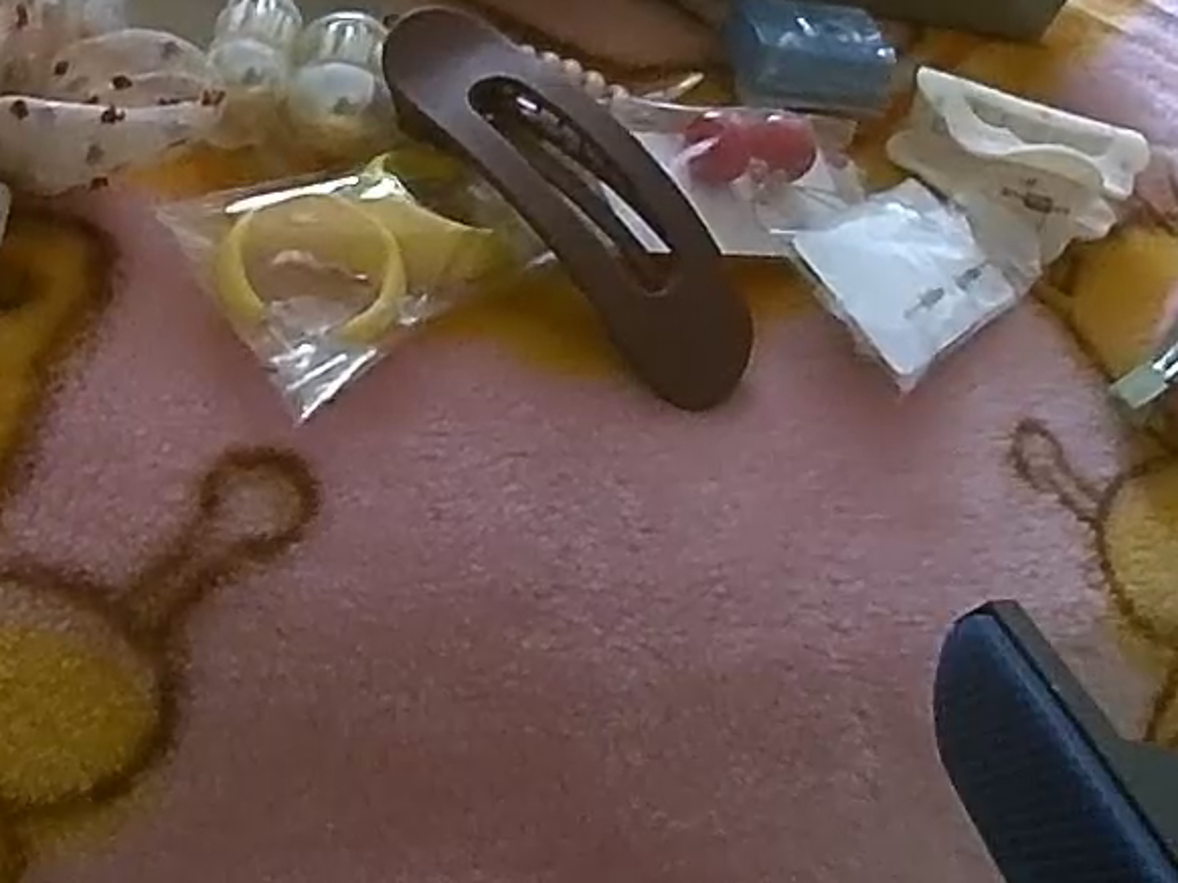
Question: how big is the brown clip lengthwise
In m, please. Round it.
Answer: around 0.11 m

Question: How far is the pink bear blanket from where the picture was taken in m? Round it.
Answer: around 0.20 m

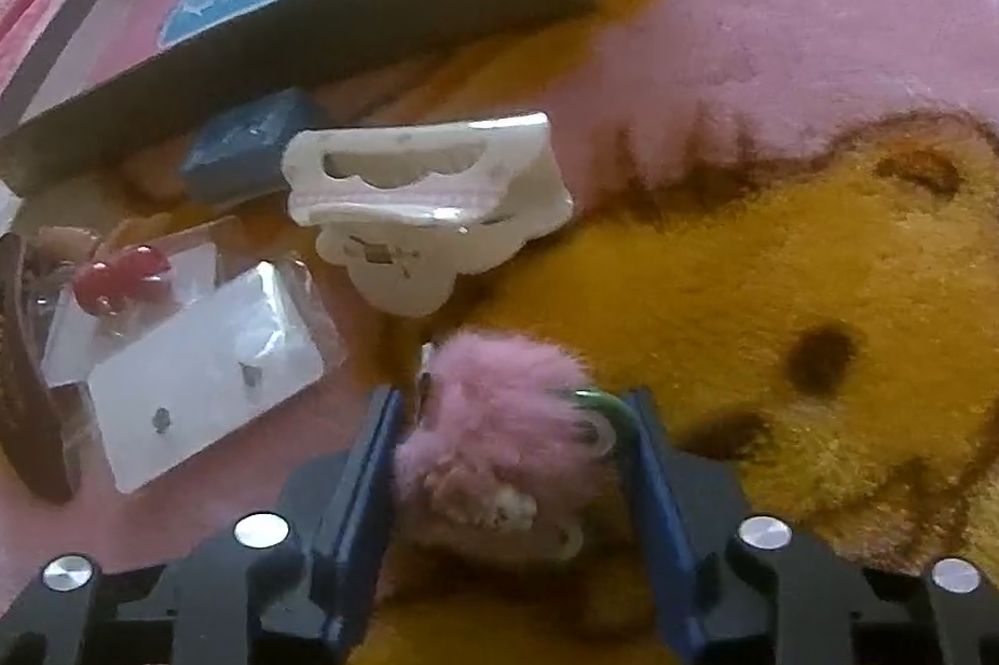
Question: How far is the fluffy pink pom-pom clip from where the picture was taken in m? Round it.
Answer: around 0.10 m

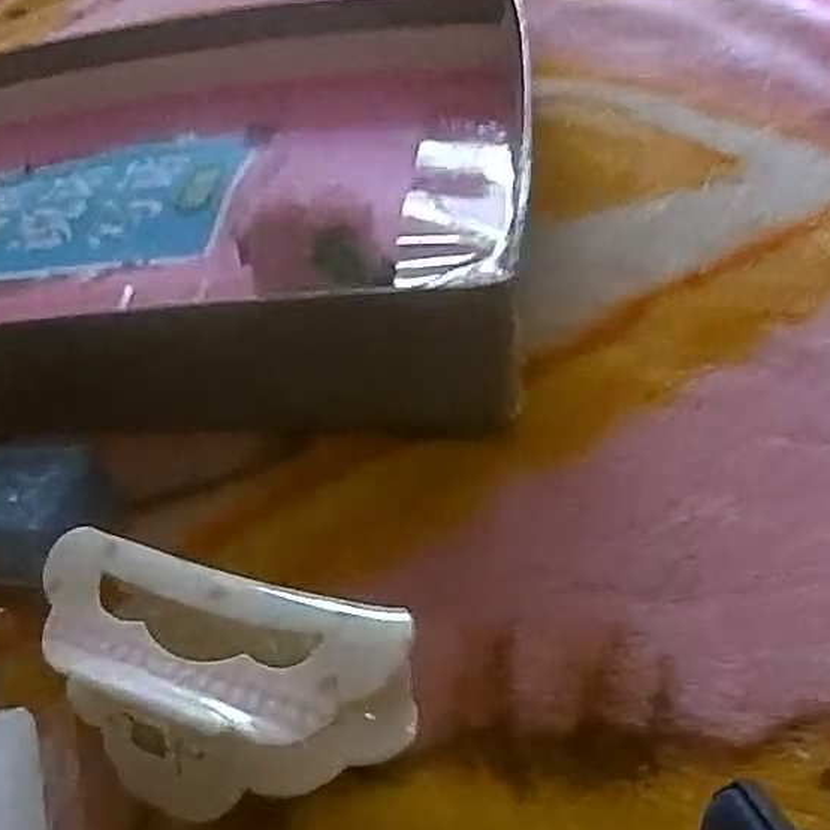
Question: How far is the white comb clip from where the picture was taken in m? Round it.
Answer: around 0.15 m

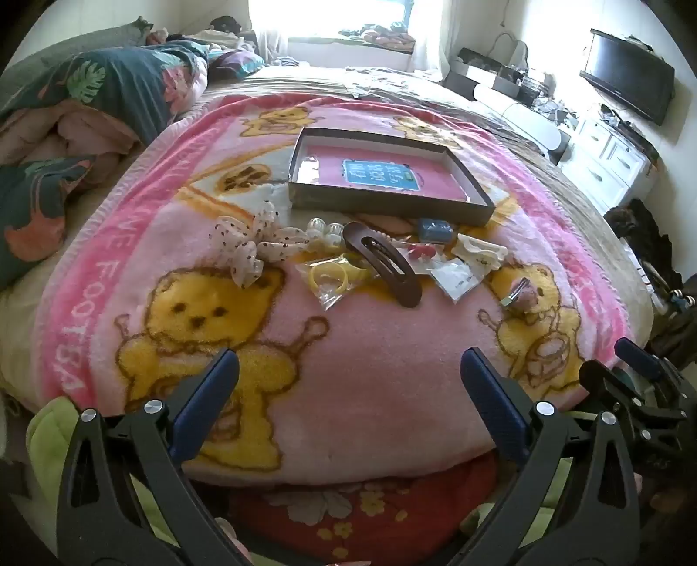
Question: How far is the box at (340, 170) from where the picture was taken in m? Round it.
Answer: around 0.42 m

